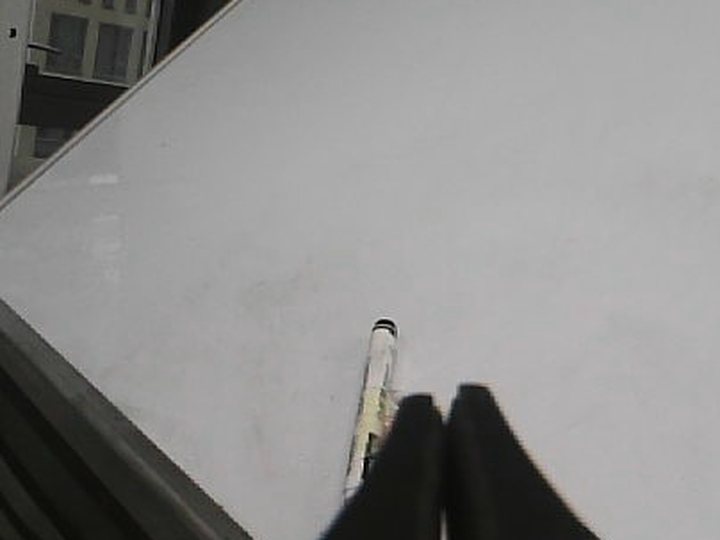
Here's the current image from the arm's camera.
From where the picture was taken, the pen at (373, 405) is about 18.8 inches away.
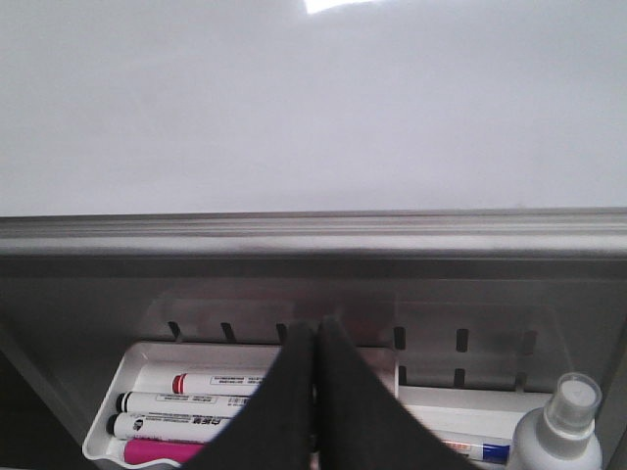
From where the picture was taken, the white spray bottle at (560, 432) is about 8.6 inches away.
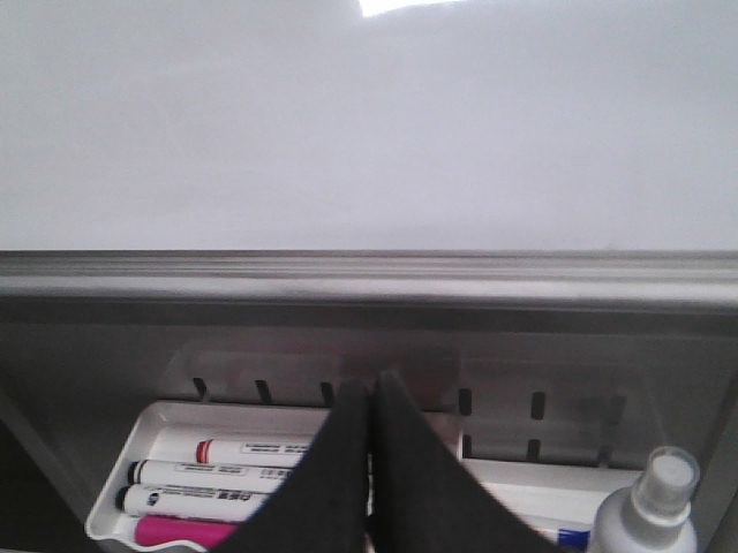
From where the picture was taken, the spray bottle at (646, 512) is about 8.7 inches away.
